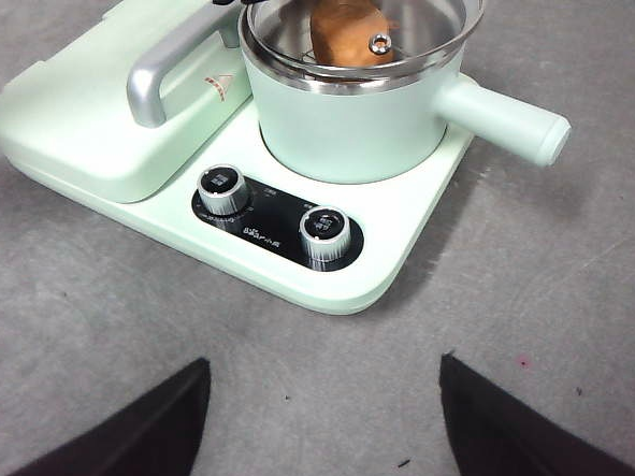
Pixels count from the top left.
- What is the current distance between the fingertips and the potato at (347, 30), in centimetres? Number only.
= 27.4
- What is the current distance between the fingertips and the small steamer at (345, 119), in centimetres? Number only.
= 22.4
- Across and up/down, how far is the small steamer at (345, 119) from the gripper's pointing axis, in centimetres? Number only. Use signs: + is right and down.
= (1.4, -4.1)
